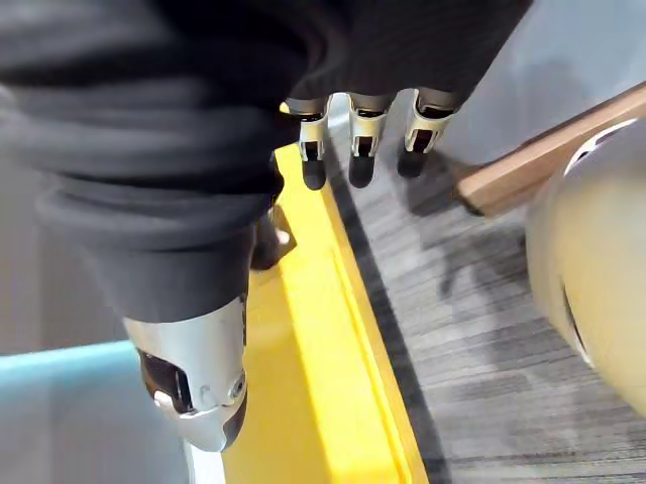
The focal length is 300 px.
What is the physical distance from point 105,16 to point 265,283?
1.858 ft

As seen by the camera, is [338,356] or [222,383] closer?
[222,383]

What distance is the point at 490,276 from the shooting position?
0.559 m

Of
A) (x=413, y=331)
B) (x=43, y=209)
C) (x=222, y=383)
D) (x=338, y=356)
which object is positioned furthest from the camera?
(x=413, y=331)

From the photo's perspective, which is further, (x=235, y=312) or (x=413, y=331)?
(x=413, y=331)

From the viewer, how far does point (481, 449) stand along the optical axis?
21.63 inches

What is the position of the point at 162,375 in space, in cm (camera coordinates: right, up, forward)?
(-3.3, -2.6, 6.6)

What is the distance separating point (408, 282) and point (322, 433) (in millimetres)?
330

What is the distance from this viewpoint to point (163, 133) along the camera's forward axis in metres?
0.045

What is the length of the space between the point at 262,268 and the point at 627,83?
0.555 metres

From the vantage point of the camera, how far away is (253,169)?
0.056 metres

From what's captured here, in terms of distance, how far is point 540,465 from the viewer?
19.59 inches

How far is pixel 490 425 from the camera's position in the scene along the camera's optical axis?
545 mm

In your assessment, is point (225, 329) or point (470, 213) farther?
point (470, 213)

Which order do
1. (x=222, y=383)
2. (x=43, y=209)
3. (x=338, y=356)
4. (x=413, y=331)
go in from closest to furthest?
(x=43, y=209) < (x=222, y=383) < (x=338, y=356) < (x=413, y=331)

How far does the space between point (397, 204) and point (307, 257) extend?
0.262m

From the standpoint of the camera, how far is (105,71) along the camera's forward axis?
3.8 centimetres

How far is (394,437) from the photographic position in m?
0.447

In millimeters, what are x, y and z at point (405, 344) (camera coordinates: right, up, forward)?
(186, -191, 642)

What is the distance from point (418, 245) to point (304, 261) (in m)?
0.255

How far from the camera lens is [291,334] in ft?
1.783

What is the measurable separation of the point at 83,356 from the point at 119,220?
1044mm

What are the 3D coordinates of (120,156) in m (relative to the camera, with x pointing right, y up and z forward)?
(-0.029, 0.014, 0.045)
